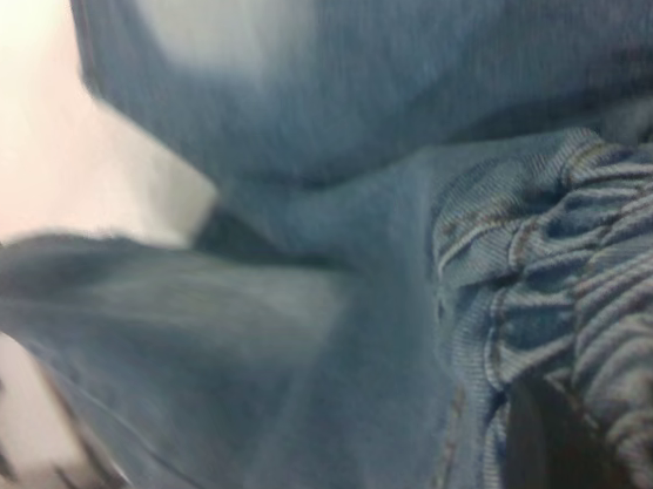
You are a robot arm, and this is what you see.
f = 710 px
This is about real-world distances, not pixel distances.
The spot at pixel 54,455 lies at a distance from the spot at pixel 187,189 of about 160.2 cm.
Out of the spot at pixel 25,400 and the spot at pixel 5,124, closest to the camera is the spot at pixel 5,124.
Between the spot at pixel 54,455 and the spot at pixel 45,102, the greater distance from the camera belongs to the spot at pixel 54,455.
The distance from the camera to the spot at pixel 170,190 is 50.9 cm.
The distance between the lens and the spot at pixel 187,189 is 49.1 cm.
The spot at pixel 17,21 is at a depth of 59.2 cm.
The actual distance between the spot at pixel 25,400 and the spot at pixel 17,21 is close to 147.2 cm.
